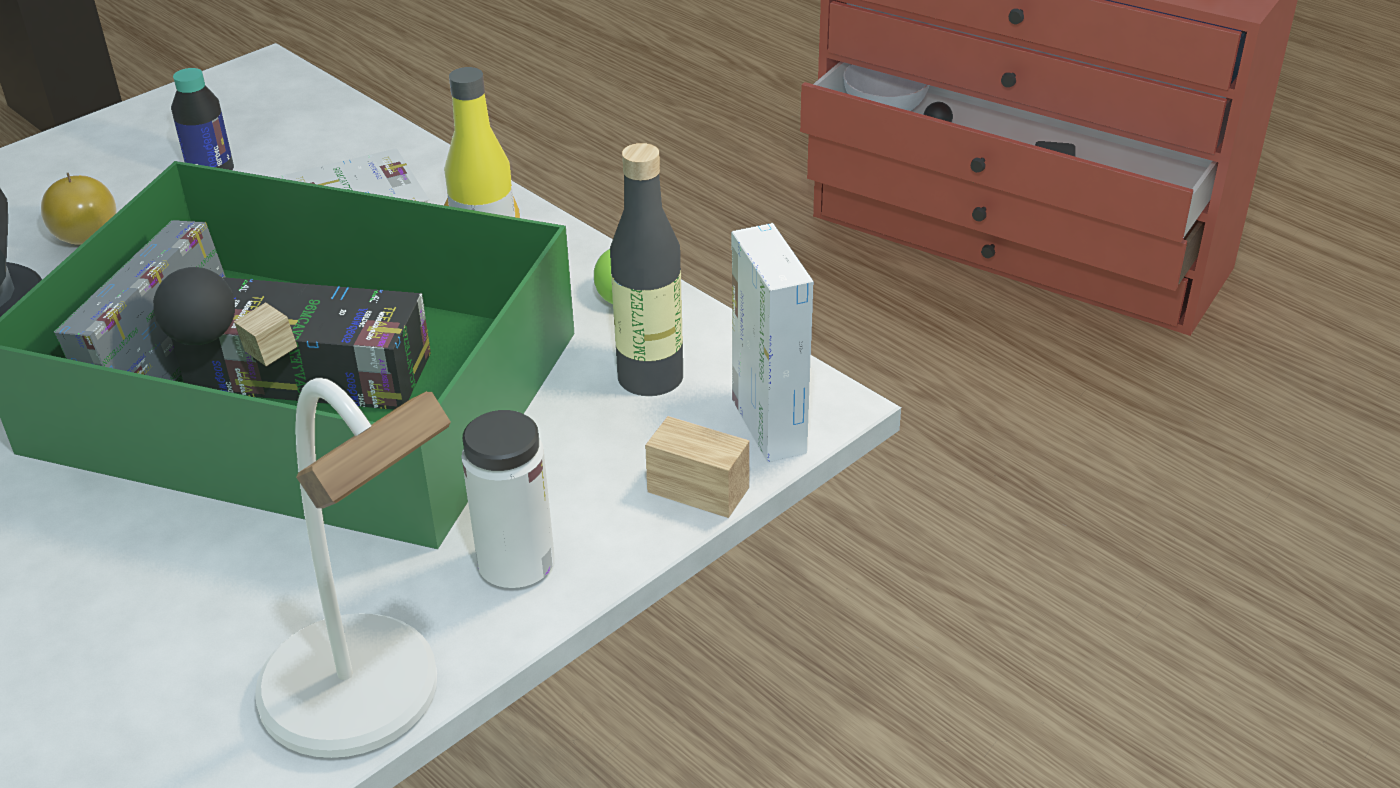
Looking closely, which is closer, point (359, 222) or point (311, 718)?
point (311, 718)

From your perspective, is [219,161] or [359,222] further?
[219,161]

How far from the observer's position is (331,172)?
1.696 meters

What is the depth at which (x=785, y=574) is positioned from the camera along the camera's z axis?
98.89 inches

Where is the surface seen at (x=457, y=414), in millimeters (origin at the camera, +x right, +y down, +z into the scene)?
(-192, 16, 1250)

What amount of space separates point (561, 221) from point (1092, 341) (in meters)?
1.605

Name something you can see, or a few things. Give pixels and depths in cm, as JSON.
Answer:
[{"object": "box", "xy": [328, 341], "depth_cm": 136.0}]

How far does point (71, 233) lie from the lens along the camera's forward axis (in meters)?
1.581

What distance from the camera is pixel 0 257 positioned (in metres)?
1.415

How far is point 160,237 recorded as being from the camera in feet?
4.708

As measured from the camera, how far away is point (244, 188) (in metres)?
1.495

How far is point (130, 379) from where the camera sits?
1.251 meters

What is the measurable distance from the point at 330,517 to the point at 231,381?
203 millimetres

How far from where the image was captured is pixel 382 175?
1689 millimetres

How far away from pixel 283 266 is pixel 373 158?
0.225m

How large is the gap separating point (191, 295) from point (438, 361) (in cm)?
23.2

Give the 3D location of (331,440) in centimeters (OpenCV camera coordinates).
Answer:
(-28.4, 3.6, 122.1)

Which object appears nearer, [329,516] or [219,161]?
[329,516]
